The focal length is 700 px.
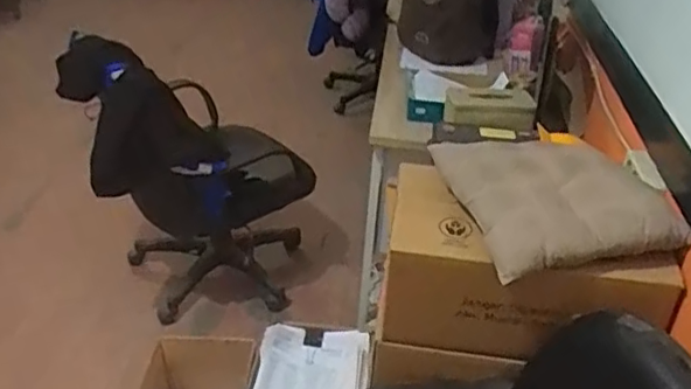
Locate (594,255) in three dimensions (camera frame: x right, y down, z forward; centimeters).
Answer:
(41.5, 10.1, 115.4)

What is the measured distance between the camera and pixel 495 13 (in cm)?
227.9

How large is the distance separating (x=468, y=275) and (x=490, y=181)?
0.182m

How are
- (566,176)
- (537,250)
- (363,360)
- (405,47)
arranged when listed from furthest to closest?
(405,47) → (363,360) → (566,176) → (537,250)

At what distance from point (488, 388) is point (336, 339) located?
583 mm

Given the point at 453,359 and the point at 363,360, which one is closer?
the point at 453,359

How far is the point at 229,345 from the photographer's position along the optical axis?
173.5 cm

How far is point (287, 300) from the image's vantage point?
90.50 inches

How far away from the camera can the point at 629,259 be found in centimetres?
116.0

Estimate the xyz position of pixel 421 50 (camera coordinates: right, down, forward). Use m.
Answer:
(0.255, -0.479, 2.328)

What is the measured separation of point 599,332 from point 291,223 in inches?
60.20

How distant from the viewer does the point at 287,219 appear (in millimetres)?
2543

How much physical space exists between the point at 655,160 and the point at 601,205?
9.87 inches

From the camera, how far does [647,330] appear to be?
3.339ft

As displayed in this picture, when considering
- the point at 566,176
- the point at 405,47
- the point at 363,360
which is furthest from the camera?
the point at 405,47

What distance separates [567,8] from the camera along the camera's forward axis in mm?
2153

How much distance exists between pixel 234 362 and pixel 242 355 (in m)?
0.029

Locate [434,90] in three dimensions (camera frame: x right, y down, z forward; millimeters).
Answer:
(250, -291, 1951)

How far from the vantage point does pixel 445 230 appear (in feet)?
4.027

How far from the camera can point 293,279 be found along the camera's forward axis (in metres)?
2.386

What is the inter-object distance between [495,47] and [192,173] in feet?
3.666

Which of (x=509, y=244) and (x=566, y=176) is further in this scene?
(x=566, y=176)

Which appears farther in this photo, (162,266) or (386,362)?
(162,266)
